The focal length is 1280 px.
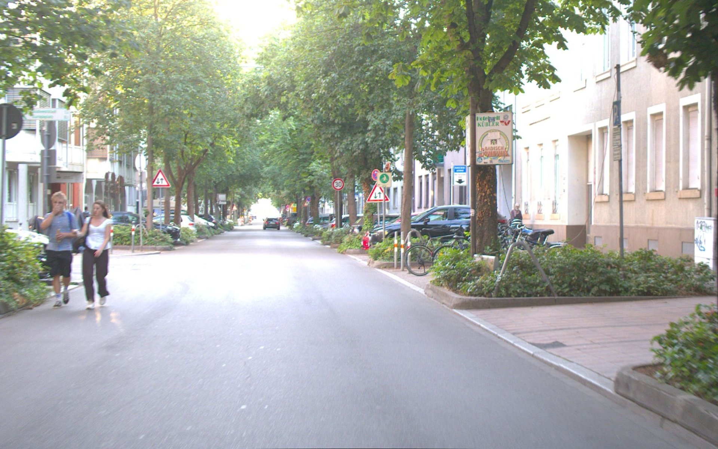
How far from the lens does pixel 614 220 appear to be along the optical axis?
120ft

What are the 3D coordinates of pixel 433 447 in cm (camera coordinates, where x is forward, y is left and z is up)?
(841, -50, -148)

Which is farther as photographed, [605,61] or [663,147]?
[605,61]

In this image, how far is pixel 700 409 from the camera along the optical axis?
877cm

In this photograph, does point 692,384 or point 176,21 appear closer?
point 692,384

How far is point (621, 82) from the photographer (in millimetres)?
35630

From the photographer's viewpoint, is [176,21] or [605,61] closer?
[605,61]

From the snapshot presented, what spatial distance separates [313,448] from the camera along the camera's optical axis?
835cm

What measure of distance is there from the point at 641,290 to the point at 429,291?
232 inches

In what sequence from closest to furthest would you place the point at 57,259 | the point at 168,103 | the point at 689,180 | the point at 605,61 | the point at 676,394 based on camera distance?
the point at 676,394
the point at 57,259
the point at 689,180
the point at 605,61
the point at 168,103

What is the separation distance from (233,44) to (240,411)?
140 feet

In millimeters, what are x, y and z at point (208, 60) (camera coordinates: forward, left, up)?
(50724, 5872, 6273)

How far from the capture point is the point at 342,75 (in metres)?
31.9

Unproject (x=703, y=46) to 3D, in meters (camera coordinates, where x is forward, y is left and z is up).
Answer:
(9.47, -2.56, 1.27)

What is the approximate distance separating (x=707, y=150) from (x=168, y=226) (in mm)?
27186

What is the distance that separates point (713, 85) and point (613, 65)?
27.7 m

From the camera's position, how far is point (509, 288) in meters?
20.0

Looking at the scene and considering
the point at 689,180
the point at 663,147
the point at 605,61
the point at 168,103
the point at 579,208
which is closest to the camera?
the point at 689,180

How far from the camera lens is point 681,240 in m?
30.1

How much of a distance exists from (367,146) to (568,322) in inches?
1140

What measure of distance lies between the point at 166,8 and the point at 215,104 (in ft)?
14.6

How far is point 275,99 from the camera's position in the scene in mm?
46664

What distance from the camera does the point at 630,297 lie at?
1987 cm
